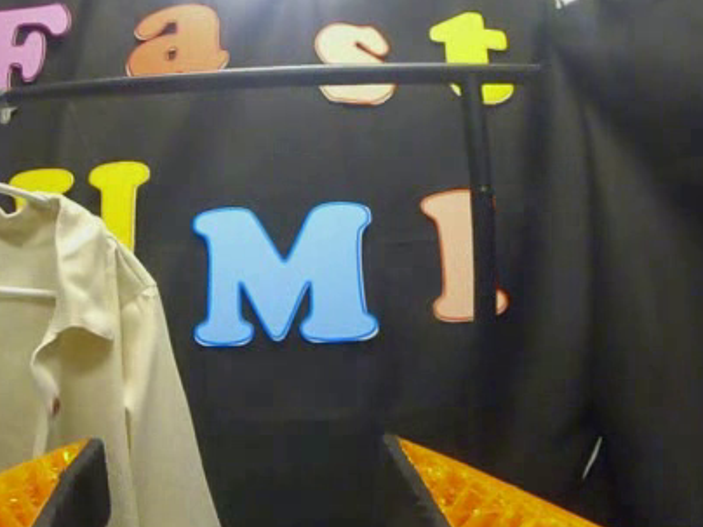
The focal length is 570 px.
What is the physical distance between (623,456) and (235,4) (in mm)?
1368

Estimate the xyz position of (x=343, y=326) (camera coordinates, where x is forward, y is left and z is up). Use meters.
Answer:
(0.993, 0.012, -0.127)

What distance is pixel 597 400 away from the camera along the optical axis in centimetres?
101.5

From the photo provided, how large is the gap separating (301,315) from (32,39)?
0.945m

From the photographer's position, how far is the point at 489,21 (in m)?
1.213

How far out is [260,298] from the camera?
0.981 m

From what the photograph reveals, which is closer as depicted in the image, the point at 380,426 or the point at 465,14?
the point at 380,426

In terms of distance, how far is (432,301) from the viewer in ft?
3.376

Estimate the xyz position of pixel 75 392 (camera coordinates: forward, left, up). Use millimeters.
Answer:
(425, 231, -132)

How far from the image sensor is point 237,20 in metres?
1.130

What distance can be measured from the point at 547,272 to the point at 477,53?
0.581 metres

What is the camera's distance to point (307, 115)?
108.6 cm

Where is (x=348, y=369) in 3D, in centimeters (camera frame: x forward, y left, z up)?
(98.3, 0.0, -21.6)

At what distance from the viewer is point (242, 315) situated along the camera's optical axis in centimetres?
97.2

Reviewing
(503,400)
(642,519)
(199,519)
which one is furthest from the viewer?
(503,400)

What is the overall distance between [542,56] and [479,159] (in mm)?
1001

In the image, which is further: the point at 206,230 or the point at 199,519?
the point at 206,230

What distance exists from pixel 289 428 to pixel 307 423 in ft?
0.106

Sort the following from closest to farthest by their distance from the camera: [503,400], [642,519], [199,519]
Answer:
[199,519], [642,519], [503,400]

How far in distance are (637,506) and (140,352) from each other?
0.925 m

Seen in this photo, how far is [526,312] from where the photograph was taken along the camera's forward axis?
3.481 feet

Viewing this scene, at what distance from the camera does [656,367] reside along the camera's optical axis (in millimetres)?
874

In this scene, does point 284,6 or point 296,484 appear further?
point 284,6
